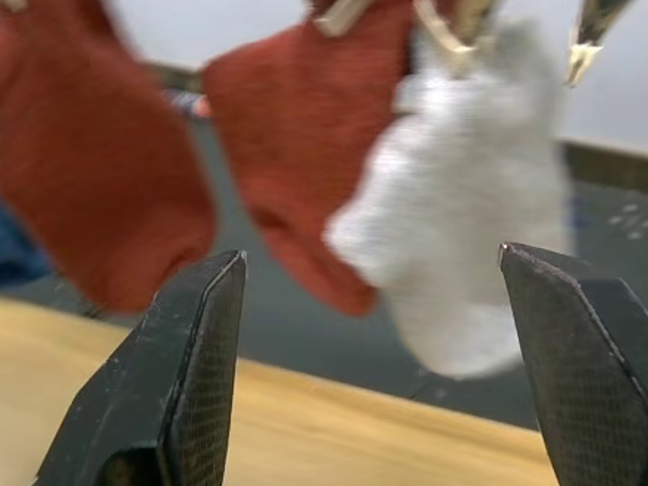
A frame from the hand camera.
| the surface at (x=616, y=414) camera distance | 6.6 cm |
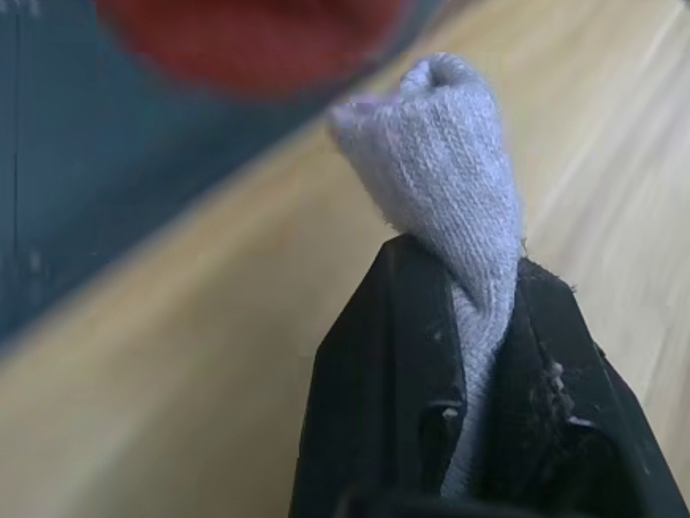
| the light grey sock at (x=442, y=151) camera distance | 7.2 cm |
